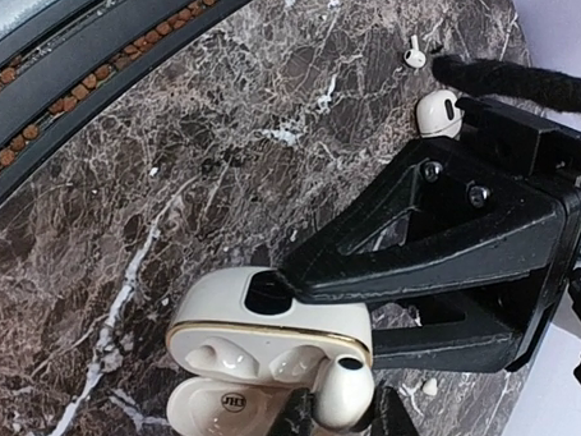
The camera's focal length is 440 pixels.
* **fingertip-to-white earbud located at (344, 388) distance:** 1.0 cm
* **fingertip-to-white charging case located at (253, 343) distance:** 2.6 cm
